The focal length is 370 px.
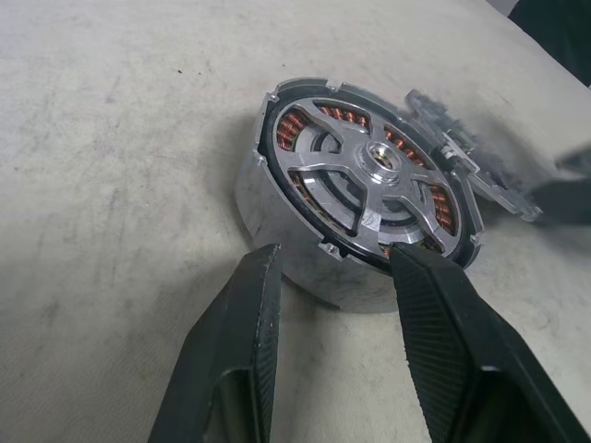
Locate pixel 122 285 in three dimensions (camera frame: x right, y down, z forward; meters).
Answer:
(-0.042, 0.015, 0.089)

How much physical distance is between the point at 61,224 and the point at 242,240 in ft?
0.156

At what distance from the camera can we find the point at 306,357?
0.096 m

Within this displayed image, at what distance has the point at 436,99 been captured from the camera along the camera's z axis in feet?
0.776

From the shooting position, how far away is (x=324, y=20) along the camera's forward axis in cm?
23.2

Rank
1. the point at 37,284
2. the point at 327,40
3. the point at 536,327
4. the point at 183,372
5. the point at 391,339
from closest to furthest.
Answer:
the point at 183,372, the point at 37,284, the point at 391,339, the point at 536,327, the point at 327,40

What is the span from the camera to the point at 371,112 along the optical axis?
0.164 metres

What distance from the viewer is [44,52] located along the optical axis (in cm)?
12.3

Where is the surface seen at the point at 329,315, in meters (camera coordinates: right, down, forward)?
(0.010, 0.027, 0.106)

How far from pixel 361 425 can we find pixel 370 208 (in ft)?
0.202

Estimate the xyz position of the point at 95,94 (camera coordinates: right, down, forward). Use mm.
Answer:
(-67, -44, 121)

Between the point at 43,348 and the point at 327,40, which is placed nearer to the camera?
the point at 43,348

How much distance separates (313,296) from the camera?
107mm

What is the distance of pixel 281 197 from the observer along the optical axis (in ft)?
0.346

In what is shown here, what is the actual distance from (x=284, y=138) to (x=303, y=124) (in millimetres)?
14

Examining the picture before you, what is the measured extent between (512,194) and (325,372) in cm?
12.4

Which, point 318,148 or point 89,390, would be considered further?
point 318,148

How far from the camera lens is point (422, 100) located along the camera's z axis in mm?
170

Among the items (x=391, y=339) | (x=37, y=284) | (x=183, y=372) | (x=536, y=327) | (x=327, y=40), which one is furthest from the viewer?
(x=327, y=40)

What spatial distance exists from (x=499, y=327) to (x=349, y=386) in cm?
4.6

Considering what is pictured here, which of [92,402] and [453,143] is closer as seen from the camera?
[92,402]

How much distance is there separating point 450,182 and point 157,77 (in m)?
0.126

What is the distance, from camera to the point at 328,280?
0.099m
